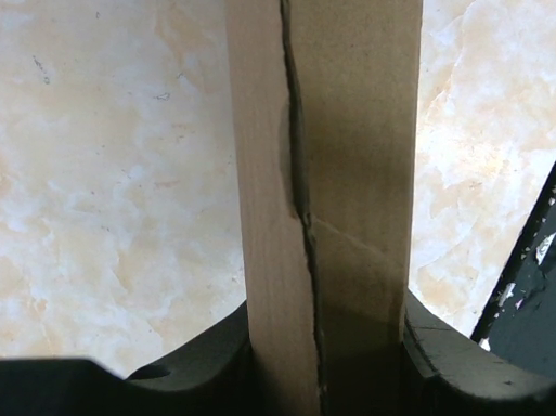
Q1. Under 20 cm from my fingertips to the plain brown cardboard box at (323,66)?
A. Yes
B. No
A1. A. Yes

